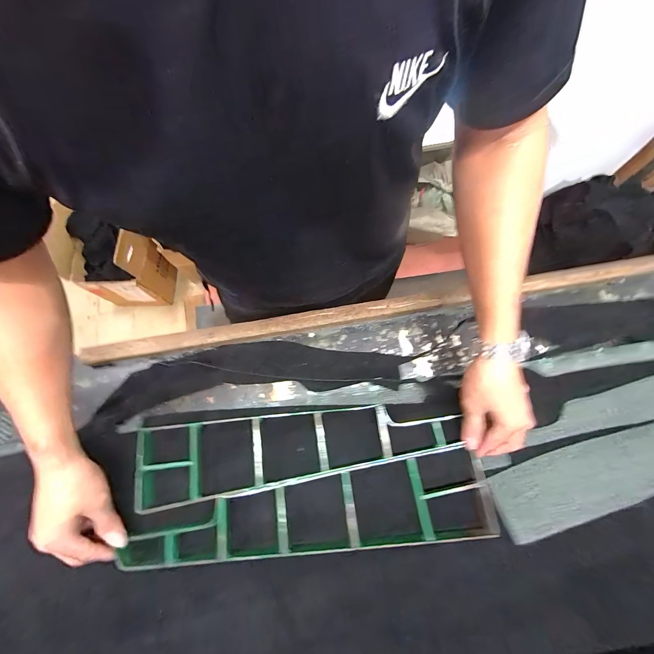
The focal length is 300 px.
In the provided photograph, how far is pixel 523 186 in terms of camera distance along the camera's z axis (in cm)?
31.6

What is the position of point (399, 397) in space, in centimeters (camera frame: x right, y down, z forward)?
(11.2, 10.8, 46.3)

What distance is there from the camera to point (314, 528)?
1.289 feet

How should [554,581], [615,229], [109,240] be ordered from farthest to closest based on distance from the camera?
[109,240]
[615,229]
[554,581]

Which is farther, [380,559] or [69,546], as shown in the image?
[380,559]

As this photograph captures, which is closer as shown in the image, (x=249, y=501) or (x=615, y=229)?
(x=249, y=501)

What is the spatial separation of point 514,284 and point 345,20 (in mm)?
304

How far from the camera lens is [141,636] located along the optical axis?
388 millimetres

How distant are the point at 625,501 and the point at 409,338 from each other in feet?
1.13

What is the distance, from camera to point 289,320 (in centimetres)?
49.5

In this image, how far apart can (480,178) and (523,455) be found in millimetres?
370

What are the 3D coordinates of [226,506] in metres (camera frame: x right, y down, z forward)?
(-0.132, 0.237, 0.395)

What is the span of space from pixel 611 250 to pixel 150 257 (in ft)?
6.39

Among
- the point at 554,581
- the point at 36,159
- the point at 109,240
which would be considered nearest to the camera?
the point at 36,159

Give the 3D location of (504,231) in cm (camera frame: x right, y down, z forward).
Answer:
(19.8, -10.7, 33.5)

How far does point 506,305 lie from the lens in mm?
349

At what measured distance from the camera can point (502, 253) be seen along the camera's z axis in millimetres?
341

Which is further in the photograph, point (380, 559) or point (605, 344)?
point (605, 344)

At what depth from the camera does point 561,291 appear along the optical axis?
0.54 meters

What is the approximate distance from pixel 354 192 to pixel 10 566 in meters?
0.63

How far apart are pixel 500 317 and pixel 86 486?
21.03 inches

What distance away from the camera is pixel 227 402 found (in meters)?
0.48

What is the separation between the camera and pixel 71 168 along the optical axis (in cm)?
17.1
